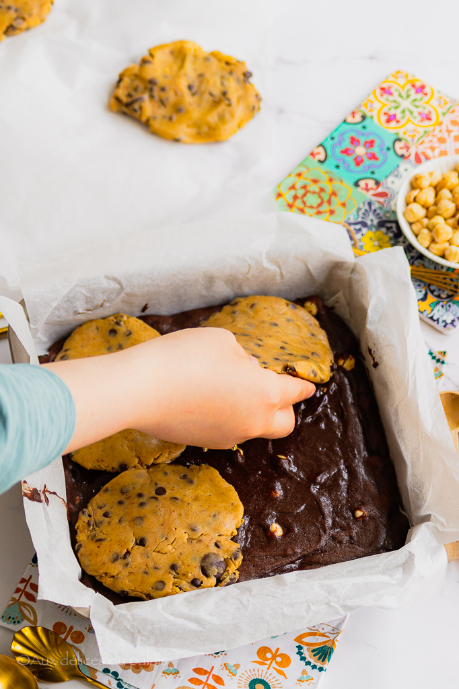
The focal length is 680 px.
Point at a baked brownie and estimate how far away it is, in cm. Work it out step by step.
Position in the image: (296, 470)
Opposite edges: (67, 490), (390, 465)
Span in the image = √((390 − 67)² + (490 − 465)²) = 324 px
Actual span ≈ 19.4 cm
Distance = focal length × actual span ÷ span in the image = 680 × 19.4 ÷ 324 = 40.7 cm
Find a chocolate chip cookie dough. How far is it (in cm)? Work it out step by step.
Position in the image: (162, 532)
Opposite edges: (77, 544), (241, 519)
Span in the image = √((241 − 77)² + (544 − 519)²) = 166 px
Actual span ≈ 9.3 cm
Distance = focal length × actual span ÷ span in the image = 680 × 9.3 ÷ 166 = 38.1 cm
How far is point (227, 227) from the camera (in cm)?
44.1
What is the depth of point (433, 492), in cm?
39.4
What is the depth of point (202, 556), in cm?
37.4
